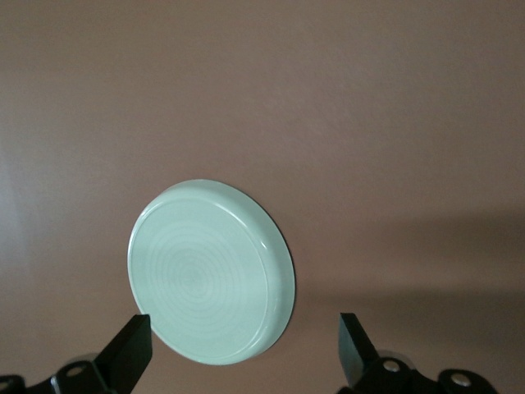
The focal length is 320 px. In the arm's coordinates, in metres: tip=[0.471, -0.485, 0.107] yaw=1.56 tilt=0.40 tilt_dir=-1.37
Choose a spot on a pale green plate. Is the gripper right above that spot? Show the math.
Pale green plate: at (210, 268)
Going straight down, the gripper lands at: (303, 253)
Gap right in the image: about -0.081 m
Gap up in the image: about -0.017 m
Image right, in the arm's axes = (cos(yaw), sin(yaw)) = (cos(1.56), sin(1.56)) = (0.011, 1.000)
Image up, in the arm's axes = (-sin(yaw), cos(yaw)) = (-1.000, 0.011)
Move = gap right * image right + gap up * image up = -0.081 * (0.011, 1.000) + (-0.017) * (-1.000, 0.011) = (0.016, -0.081) m
New position = tip + move = (0.471, -0.485) + (0.016, -0.081) = (0.487, -0.566) m
Distance to move = sqrt(0.016^2 + (-0.081)^2) = 0.083 m
Lined up (within 0.02 m)? 0.083 >= 0.02, so no
